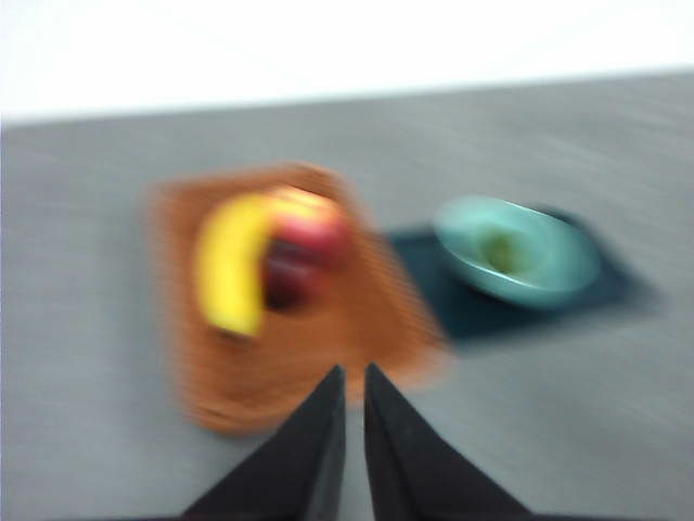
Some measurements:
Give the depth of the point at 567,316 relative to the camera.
502 millimeters.

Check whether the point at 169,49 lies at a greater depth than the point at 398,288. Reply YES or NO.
YES.

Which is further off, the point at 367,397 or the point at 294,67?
The point at 294,67.

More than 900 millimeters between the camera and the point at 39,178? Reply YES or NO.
NO.

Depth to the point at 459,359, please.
457 millimeters.

